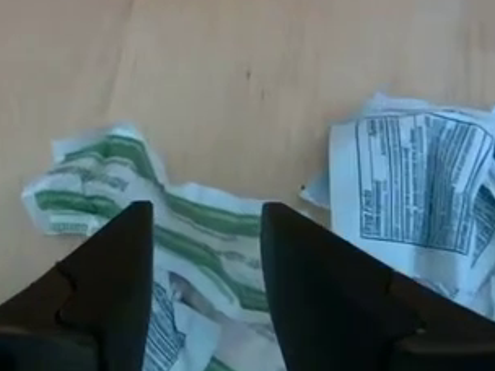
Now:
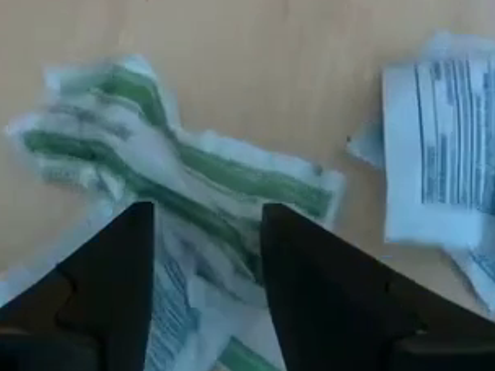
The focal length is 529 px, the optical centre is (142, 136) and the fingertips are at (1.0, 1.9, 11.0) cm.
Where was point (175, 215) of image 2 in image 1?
[164, 249]
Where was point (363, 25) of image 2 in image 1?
[314, 89]
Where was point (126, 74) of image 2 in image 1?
[119, 138]
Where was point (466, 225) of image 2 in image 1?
[400, 256]
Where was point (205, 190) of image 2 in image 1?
[189, 229]
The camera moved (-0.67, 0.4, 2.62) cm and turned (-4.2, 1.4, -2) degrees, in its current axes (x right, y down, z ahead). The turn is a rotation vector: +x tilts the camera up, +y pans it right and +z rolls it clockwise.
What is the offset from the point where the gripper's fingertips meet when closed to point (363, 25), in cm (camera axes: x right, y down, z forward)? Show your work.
Same point in image 1: (314, 89)
Lens distortion: small
With the camera's turn undone = (314, 89) rotated by (4.2, -1.4, 2) degrees = (303, 56)
Parallax in x = 303 - 363 = -60 px
Pixels from centre = 303 - 142 = 161 px
Depth = (focal length * move right - pixels from centre * move ahead) / parallax = (529 * (-0.67) - 161 * 2.62) / (-60) = (-354.43 - 421.82) / (-60) = -776.25 / (-60) = 12.9 cm
Right of the camera = (x - centre x) * depth / focal length = (363 - 142) * 12.9 / 529 = 5.4 cm
Down from the camera = (y - centre y) * depth / focal length = (25 - 136) * 12.9 / 529 = -2.7 cm
From the fingertips = (right, down, depth) - fingertips = (5.4, -2.7, 12.9) - (1.0, 1.9, 11.0) = (4.4, -4.6, 1.9) cm
Would the fingertips close on that exact spot? no
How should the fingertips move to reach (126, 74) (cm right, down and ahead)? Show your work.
Same point in image 1: (119, 138)
Lens distortion: small
With the camera's turn undone = (119, 138) rotated by (4.2, -1.4, 2) degrees = (107, 98)
Parallax in y = 98 - 74 = 24 px
Pixels from centre = 98 - 136 = -38 px
Depth = (focal length * move down - pixels from centre * move ahead) / parallax = (529 * 0.4 - (-38) * 2.62) / 24 = (211.6 - (-99.56)) / 24 = 311.16 / 24 = 13.0 cm
Right of the camera = (x - centre x) * depth / focal length = (126 - 142) * 13.0 / 529 = -0.4 cm
Down from the camera = (y - centre y) * depth / focal length = (74 - 136) * 13.0 / 529 = -1.5 cm
From the fingertips = (right, down, depth) - fingertips = (-0.4, -1.5, 13.0) - (1.0, 1.9, 11.0) = (-1.4, -3.4, 2.0) cm
Would the fingertips close on that exact spot? no
